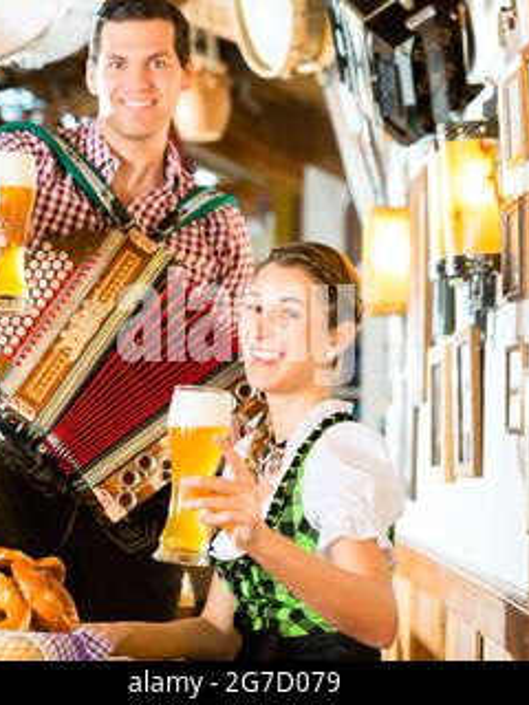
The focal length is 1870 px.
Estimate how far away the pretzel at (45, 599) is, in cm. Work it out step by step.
Edges: (33, 560), (56, 631)
Actual size ≈ 9.1 cm
Apparent size = √((56 − 33)² + (631 − 560)²) = 75 px
Distance = focal length × actual size / apparent size = 1870 × 9.1 / 75 = 226.9 cm
